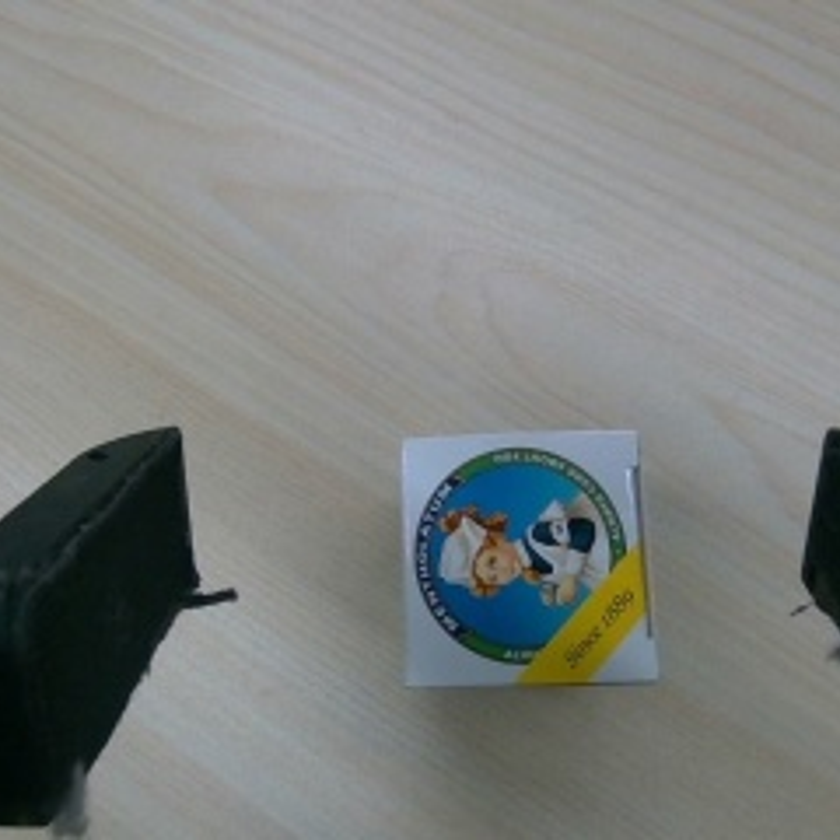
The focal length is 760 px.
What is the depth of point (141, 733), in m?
0.19
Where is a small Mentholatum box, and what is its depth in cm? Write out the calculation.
Location: (523, 558)
Endpoints: (524, 436), (532, 684)
Apparent size = √((532 − 524)² + (684 − 436)²) = 248 px
Actual size ≈ 4.3 cm
Depth = focal length × actual size ÷ apparent size = 760 × 4.3 ÷ 248 = 13.2 cm
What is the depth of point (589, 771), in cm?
18.6
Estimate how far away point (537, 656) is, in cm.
13.0
